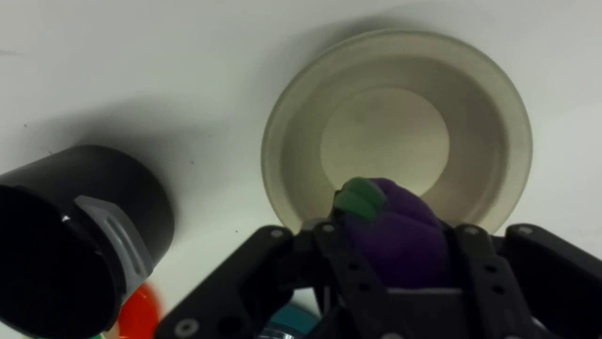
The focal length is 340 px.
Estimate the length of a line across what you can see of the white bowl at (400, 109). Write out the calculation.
Real span: about 14.4 cm
Edges: (266, 129), (530, 131)
Span in the image = sqrt((530 - 266)^2 + (131 - 129)^2) = 264 px
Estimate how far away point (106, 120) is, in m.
0.247
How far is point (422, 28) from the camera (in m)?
0.207
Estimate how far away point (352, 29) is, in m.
0.210
